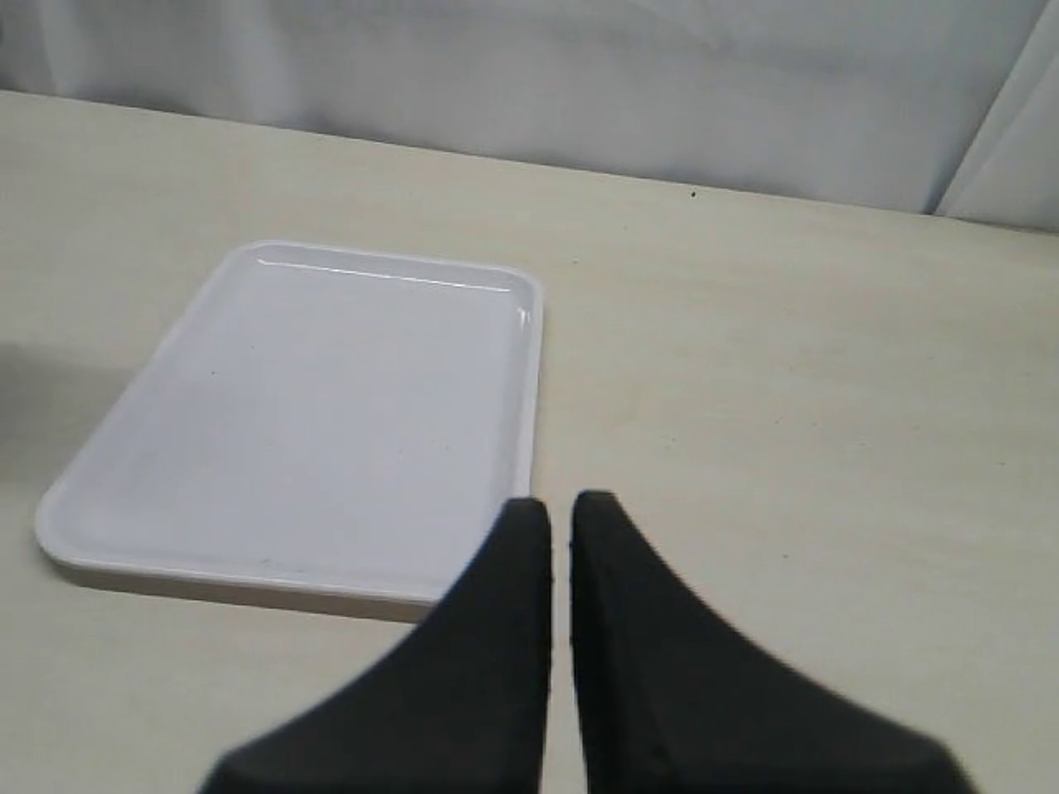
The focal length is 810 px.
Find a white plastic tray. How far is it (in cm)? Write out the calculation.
Location: (325, 430)
Edge pixels: (120, 399), (532, 441)
Apparent size = sqrt((532 - 120)^2 + (441 - 399)^2) = 414 px
Real size: about 19.5 cm
Depth = focal length * real size / apparent size = 810 * 19.5 / 414 = 38.2 cm
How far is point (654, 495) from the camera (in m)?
0.388
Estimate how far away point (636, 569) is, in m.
0.090
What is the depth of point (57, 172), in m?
0.581
